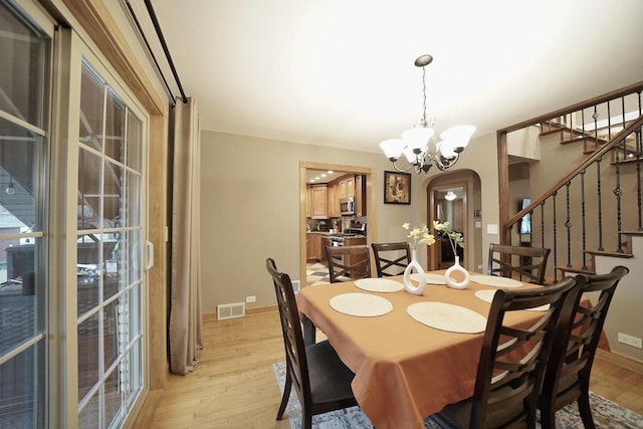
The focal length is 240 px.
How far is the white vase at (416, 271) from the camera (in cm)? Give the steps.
Endpoints: (414, 249), (414, 295)
Physical size ≈ 29.5 cm
Size in pixels = 295 - 249 = 46 px
Distance = focal length × physical size / size in pixels = 240 × 29.5 / 46 = 153.9 cm
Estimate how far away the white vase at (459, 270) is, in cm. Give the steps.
Endpoints: (456, 255), (456, 289)
Physical size ≈ 23.5 cm
Size in pixels = 289 - 255 = 34 px
Distance = focal length × physical size / size in pixels = 240 × 23.5 / 34 = 165.9 cm
